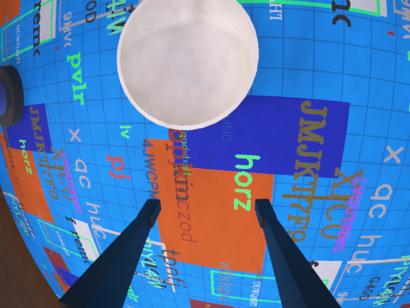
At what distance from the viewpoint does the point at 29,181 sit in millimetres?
304

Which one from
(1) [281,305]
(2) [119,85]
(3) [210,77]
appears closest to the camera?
(3) [210,77]

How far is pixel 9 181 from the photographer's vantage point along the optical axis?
1.088 feet

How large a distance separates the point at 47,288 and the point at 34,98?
0.595 metres

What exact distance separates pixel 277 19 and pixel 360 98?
89 millimetres

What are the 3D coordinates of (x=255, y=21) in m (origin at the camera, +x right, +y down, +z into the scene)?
(0.036, -0.099, 0.153)

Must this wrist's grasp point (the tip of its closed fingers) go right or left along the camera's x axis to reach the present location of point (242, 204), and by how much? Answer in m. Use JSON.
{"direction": "right", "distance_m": 0.033}

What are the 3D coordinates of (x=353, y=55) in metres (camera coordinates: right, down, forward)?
(0.112, -0.075, 0.140)

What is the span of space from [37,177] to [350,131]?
0.398 meters

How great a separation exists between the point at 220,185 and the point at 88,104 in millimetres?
157

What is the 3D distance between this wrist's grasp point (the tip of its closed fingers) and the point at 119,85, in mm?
135

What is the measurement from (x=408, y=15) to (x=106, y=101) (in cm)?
28.3

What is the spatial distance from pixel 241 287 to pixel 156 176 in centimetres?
17.1

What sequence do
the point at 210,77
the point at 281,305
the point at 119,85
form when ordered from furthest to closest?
the point at 281,305 → the point at 119,85 → the point at 210,77

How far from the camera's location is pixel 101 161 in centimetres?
23.9

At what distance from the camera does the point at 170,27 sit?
16.4 cm

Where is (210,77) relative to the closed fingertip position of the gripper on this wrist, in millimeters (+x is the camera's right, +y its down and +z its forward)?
(3, -95, 11)

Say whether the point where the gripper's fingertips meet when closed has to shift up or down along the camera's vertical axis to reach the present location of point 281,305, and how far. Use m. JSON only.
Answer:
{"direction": "down", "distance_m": 0.162}

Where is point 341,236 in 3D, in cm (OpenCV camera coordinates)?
(13.4, 8.3, 19.4)

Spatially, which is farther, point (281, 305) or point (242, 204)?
point (281, 305)

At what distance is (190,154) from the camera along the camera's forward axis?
0.676 ft

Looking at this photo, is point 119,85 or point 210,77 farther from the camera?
point 119,85

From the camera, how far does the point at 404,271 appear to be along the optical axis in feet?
0.609

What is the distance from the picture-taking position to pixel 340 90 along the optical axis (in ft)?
0.502

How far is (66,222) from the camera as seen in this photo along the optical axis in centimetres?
30.6

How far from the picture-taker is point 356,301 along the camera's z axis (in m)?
0.218
